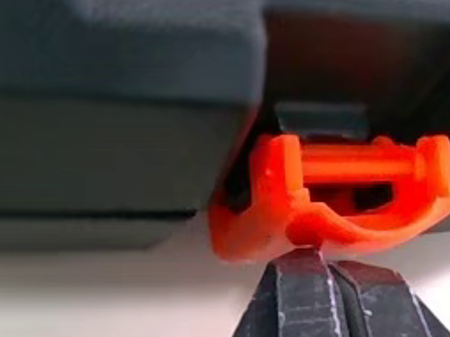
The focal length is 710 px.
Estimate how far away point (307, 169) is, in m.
0.097
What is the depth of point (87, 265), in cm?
12.5
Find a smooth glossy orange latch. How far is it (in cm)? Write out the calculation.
Position in the image: (358, 197)
Endpoints: (331, 144), (338, 248)
Size in the image = √((338 − 331)² + (248 − 144)²) = 104 px
True size ≈ 1.5 cm
Depth = focal length × true size / size in the image = 710 × 1.5 / 104 = 10.2 cm
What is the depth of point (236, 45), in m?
0.083
